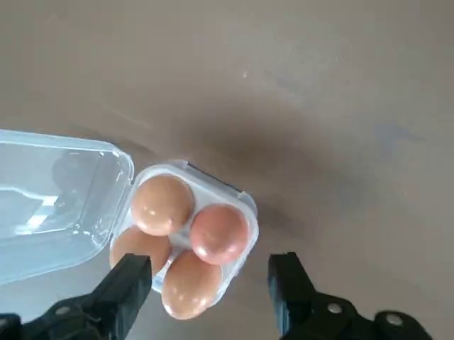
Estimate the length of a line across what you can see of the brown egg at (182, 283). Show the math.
Actual size ≈ 4.1 cm
Edge pixels: (166, 274), (212, 301)
Apparent size = √((212 - 166)² + (301 - 274)²) = 53 px
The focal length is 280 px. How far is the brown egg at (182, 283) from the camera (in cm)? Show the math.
Distance = focal length · actual size / apparent size = 280 · 4.1 / 53 = 21.7 cm
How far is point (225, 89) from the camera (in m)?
0.21
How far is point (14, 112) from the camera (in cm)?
24.4
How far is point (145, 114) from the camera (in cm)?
22.8
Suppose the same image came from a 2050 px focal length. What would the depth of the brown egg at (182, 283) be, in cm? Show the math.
Distance = focal length · actual size / apparent size = 2050 · 4.1 / 53 = 158.6 cm
